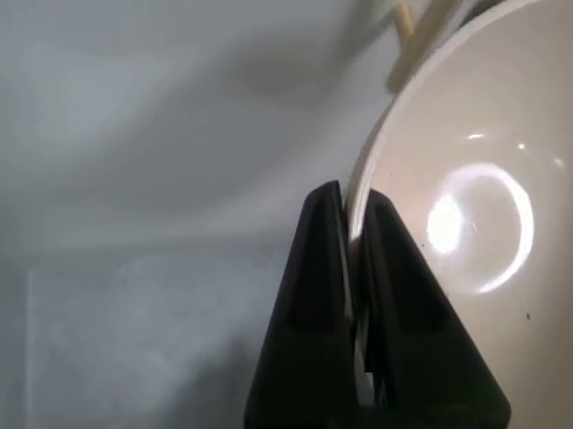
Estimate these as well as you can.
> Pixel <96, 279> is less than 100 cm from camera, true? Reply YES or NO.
YES
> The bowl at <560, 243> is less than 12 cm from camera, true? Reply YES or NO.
NO
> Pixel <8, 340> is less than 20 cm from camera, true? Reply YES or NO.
NO
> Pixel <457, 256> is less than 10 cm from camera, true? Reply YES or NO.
NO
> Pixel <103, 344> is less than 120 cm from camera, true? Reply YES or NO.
YES
